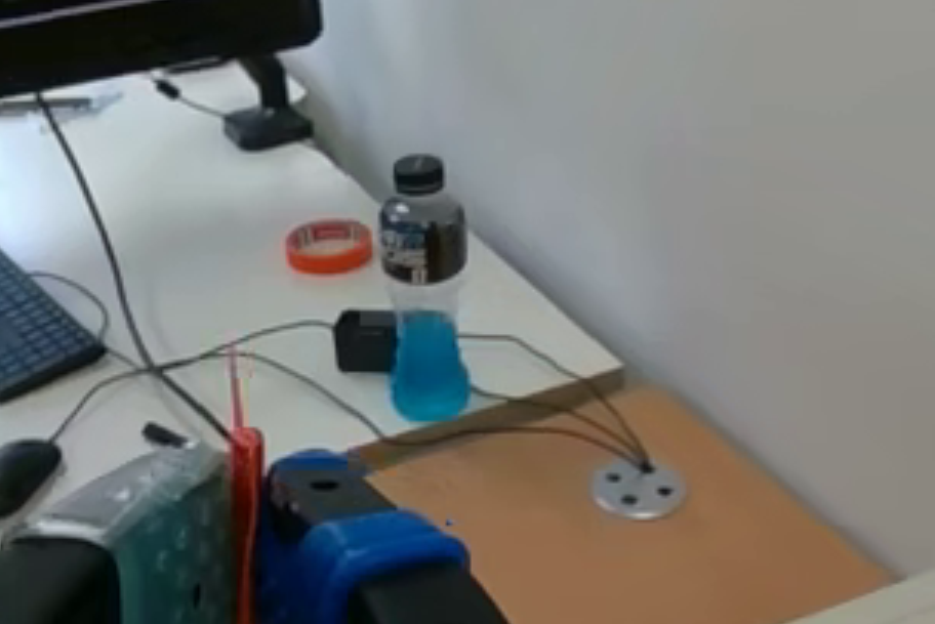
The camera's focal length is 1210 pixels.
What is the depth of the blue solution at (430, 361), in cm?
105.6
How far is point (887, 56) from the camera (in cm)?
72.2
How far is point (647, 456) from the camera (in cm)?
97.7
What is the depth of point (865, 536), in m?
0.868
